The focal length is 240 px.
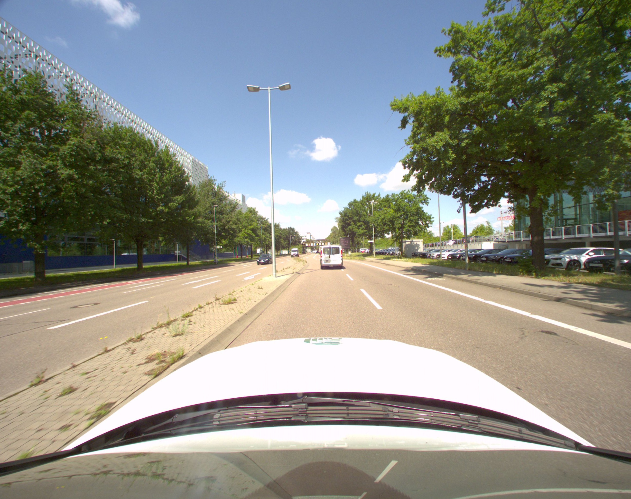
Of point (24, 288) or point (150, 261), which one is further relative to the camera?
point (150, 261)

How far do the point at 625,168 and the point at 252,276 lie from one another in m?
17.6

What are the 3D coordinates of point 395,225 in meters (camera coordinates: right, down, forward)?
(9.22, -2.70, 28.59)

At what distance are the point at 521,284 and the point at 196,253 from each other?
7271 centimetres

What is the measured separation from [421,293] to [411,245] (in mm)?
28939

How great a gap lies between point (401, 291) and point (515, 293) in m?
3.70

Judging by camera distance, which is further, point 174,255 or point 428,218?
point 174,255

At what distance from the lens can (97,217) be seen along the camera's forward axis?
22.3 m

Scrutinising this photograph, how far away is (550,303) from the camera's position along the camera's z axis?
6.59 metres

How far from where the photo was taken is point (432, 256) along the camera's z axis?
28732 mm

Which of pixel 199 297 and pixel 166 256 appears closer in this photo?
pixel 199 297

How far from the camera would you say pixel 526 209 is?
12.3 m

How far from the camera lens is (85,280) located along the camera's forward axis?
855 inches

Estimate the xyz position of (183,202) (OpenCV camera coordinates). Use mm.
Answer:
(-16994, -5560, 29351)

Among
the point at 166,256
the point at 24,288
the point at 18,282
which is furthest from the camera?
the point at 166,256

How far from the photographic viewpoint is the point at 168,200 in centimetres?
2699

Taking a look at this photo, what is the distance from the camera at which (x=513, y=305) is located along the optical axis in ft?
21.1

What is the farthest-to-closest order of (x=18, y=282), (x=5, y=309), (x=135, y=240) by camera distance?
(x=135, y=240), (x=18, y=282), (x=5, y=309)

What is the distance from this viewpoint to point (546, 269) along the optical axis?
11.2 meters

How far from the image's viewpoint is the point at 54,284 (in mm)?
19088

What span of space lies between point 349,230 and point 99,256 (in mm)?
43454

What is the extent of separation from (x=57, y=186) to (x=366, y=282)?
2199 cm

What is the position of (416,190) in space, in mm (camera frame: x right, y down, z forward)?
(5539, -3260, 13474)
